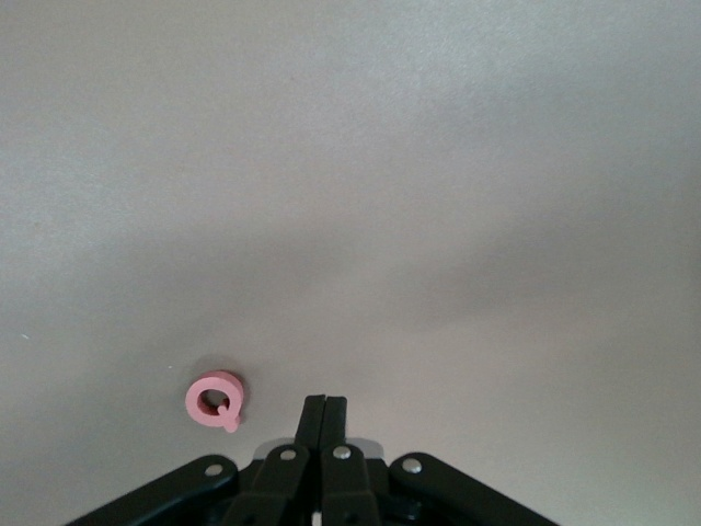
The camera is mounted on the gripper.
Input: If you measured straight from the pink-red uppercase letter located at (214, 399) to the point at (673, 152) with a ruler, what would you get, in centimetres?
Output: I'd say 30.5cm.
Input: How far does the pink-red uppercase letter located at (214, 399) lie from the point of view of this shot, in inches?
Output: 9.9in from the camera.
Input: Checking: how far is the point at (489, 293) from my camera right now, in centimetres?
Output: About 25.4cm.
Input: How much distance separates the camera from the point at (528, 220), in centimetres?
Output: Roughly 24.6cm.
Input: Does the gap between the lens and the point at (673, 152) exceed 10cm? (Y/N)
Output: Y.
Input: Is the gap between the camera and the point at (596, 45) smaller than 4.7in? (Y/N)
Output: N.
